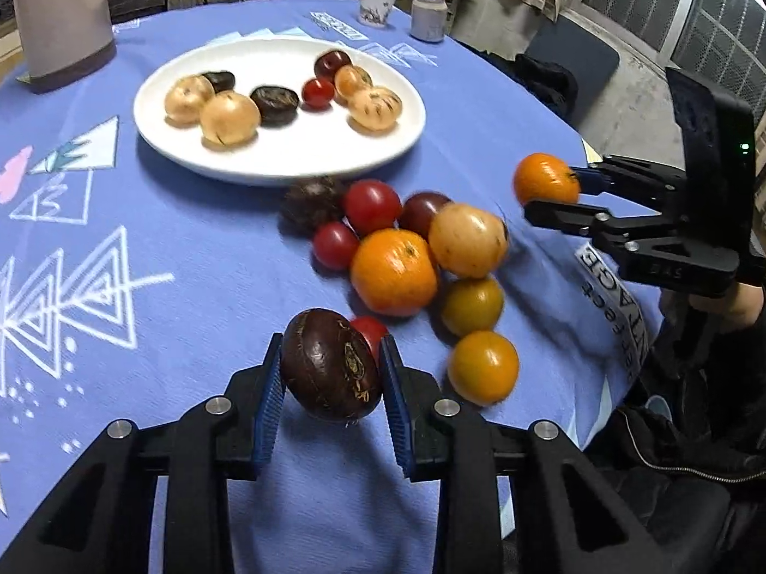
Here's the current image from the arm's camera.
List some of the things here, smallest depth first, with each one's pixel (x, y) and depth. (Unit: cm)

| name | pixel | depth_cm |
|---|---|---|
| small orange fruit | [483, 367] | 13.9 |
| small orange fruit | [466, 240] | 14.4 |
| red cherry tomato | [372, 329] | 15.1 |
| yellow round fruit | [469, 306] | 16.0 |
| small orange fruit | [393, 271] | 16.1 |
| small orange fruit | [539, 176] | 16.6 |
| red cherry tomato | [370, 206] | 17.8 |
| red cherry tomato | [335, 245] | 18.3 |
| white oval plate | [324, 142] | 26.1 |
| red cherry tomato | [317, 93] | 27.2 |

